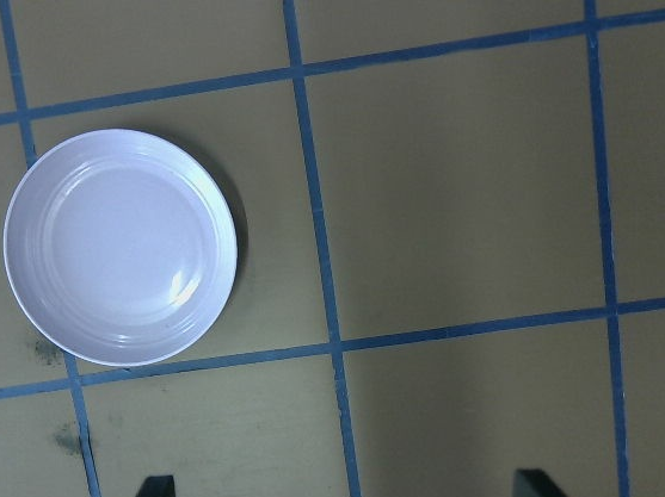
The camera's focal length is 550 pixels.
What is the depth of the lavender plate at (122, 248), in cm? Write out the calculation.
Actual span ≈ 20.0 cm
Edges: (34, 162), (204, 332)
Apparent span = √((204 - 34)² + (332 - 162)²) = 240 px
Distance = focal length × actual span / apparent span = 550 × 20.0 / 240 = 45.8 cm
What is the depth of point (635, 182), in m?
0.47
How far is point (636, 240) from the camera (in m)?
0.47
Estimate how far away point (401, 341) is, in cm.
49.1
